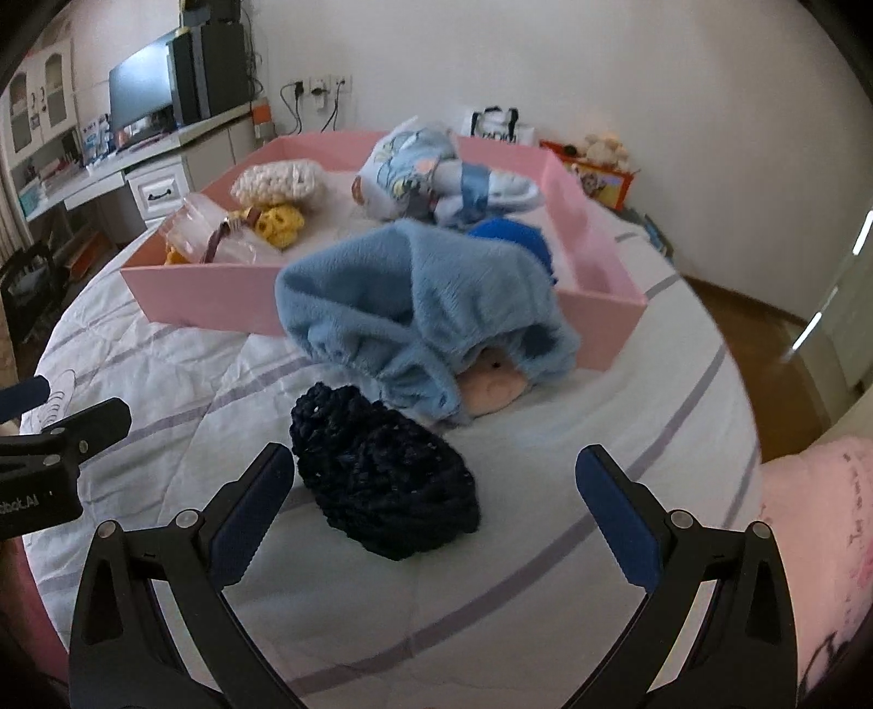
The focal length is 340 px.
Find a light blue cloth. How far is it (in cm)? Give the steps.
Location: (407, 301)
Edges: (330, 361), (543, 268)
Apparent span = √((543 − 330)² + (361 − 268)²) = 232 px
True span ≈ 7.9 cm
Distance = focal length × true span / apparent span = 340 × 7.9 / 232 = 11.6 cm
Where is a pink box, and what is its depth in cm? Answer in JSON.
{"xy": [216, 296], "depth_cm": 13.7}
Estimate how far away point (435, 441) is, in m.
0.11
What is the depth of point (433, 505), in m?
0.09
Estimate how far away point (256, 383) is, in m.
0.14
